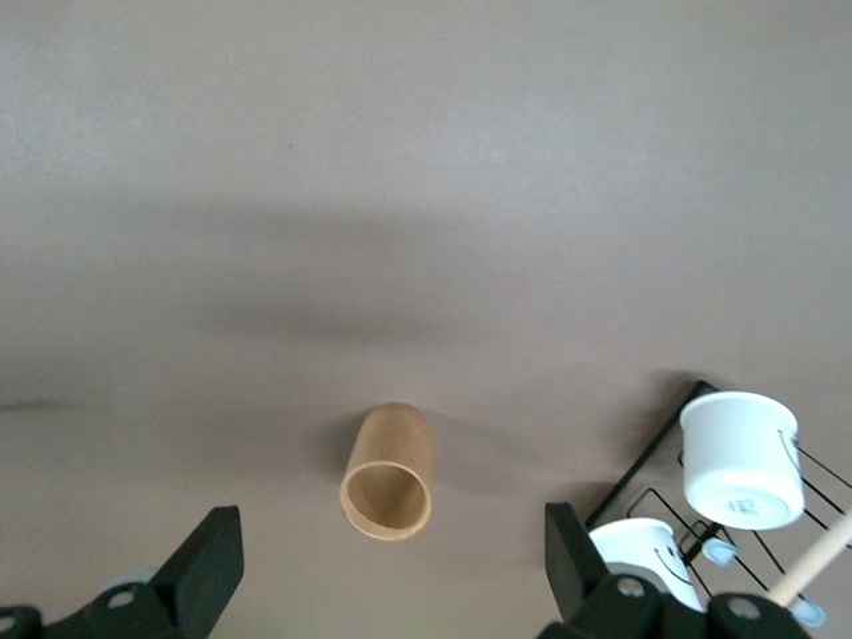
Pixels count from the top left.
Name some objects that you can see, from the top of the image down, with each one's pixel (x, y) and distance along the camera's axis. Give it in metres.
1. wooden cup: [386, 485], 0.518 m
2. wooden stick: [834, 541], 0.397 m
3. black wire rack: [718, 555], 0.429 m

